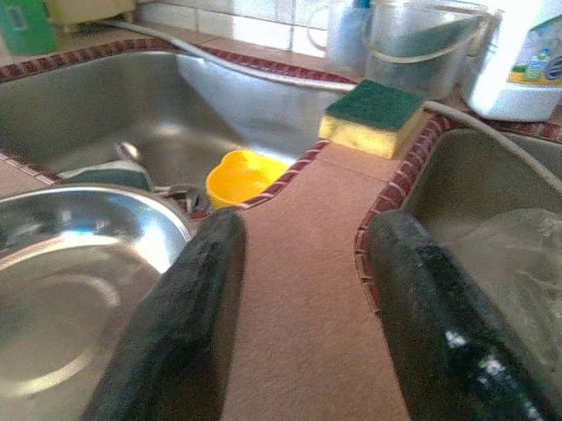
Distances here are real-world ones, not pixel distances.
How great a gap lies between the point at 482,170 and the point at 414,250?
1.160ft

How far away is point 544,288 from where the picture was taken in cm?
32.6

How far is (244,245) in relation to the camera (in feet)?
0.320

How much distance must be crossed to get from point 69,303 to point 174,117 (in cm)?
47.6

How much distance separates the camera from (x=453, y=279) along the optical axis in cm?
6.5

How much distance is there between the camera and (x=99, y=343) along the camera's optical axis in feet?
0.499

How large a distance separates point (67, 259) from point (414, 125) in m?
0.284

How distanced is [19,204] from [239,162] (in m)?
0.307

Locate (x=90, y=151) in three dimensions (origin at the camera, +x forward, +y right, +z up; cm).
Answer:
(53.5, -28.7, 8.3)

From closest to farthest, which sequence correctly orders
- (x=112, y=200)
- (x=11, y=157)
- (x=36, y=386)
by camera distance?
1. (x=36, y=386)
2. (x=112, y=200)
3. (x=11, y=157)

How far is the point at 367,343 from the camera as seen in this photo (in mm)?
156

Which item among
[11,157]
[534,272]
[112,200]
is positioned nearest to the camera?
[112,200]

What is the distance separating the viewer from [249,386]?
0.139 metres

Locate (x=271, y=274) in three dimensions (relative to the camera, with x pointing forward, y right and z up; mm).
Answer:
(185, -4, -36)

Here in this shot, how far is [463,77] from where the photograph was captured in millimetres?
376

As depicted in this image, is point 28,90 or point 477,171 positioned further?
point 28,90

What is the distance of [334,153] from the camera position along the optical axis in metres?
0.292

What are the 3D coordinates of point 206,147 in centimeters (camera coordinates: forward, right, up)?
(58.1, -12.1, 9.5)

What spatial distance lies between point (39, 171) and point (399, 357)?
27.8 centimetres

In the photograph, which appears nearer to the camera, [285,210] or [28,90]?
[285,210]

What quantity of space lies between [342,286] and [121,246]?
120mm

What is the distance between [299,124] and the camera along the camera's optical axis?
1.584 feet

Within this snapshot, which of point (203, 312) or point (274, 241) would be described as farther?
point (274, 241)
